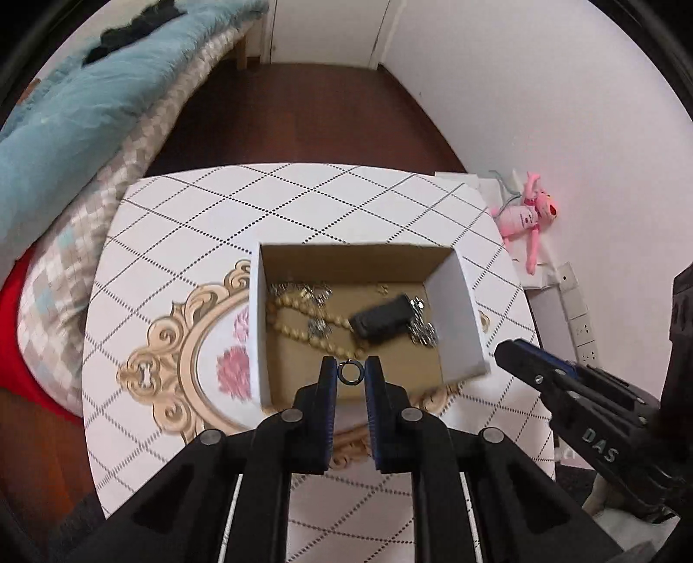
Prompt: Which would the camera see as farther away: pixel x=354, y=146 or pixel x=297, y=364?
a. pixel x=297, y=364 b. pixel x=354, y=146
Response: b. pixel x=354, y=146

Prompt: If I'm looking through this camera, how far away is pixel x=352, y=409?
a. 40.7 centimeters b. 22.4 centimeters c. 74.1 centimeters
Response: b. 22.4 centimeters

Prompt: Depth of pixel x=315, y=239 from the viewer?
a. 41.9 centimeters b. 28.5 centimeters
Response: b. 28.5 centimeters

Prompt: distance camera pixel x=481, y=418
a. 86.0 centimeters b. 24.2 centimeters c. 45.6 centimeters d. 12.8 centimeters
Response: b. 24.2 centimeters

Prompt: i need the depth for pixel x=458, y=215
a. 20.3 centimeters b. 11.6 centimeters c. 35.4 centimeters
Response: c. 35.4 centimeters

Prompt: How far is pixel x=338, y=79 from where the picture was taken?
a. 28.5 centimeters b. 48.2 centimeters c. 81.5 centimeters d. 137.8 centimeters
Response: d. 137.8 centimeters

